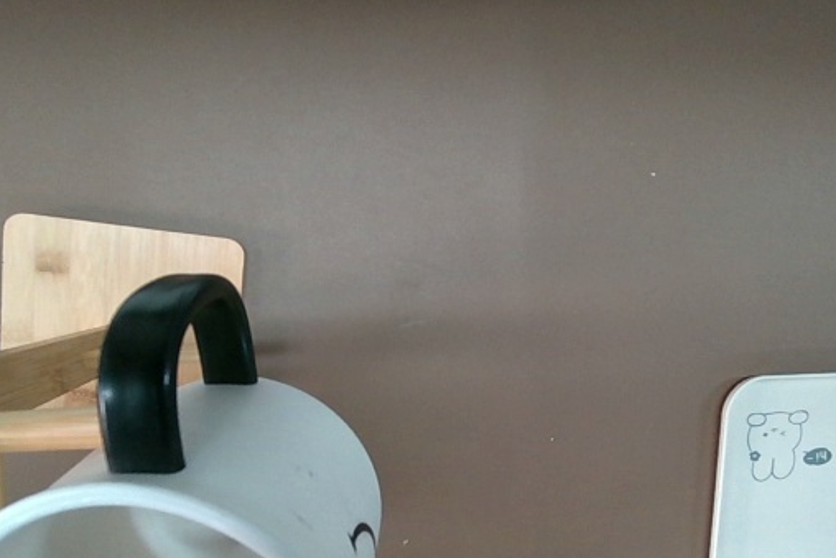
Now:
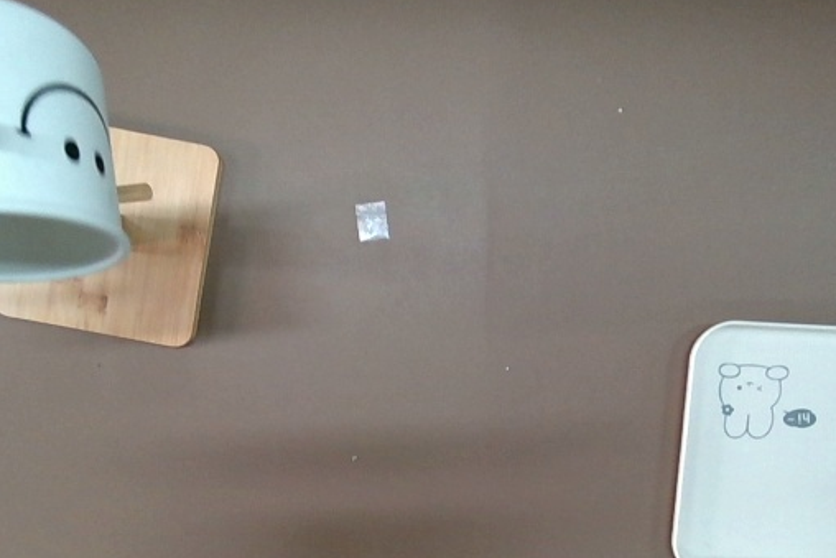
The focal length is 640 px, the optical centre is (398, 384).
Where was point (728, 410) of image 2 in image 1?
[755, 456]
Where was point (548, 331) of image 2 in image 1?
[590, 399]
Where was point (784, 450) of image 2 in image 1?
[803, 486]
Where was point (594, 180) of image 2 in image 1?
[630, 246]
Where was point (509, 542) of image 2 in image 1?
out of view
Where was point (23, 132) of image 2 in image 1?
moved
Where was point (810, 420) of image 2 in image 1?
[826, 457]
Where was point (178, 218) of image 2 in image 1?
hidden
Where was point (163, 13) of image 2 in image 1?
[166, 90]
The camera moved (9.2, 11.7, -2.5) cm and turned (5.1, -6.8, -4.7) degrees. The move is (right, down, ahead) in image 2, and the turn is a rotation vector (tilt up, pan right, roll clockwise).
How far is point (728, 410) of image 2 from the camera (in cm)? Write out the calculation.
Same point in image 1: (755, 456)
Lens distortion: small
Corrected for the turn = (755, 456) rotated by (-5.1, 6.8, 4.7) degrees = (859, 558)
Disparity in y = 558 - 410 = 148 px
Pixels from centre = 558 - 384 = 174 px
Depth = (focal length * move down - pixels from centre * move ahead) / disparity = (640 * 11.7 - 174 * (-2.5)) / 148 = (7488 - (-435)) / 148 = 7923 / 148 = 53.5 cm
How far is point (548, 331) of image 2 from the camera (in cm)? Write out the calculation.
Same point in image 1: (590, 399)
Lens distortion: small
Corrected for the turn = (590, 399) rotated by (-5.1, 6.8, 4.7) degrees = (674, 478)
Disparity in y = 478 - 331 = 147 px
Pixels from centre = 478 - 384 = 94 px
Depth = (focal length * move down - pixels from centre * move ahead) / disparity = (640 * 11.7 - 94 * (-2.5)) / 147 = (7488 - (-235)) / 147 = 7723 / 147 = 52.5 cm
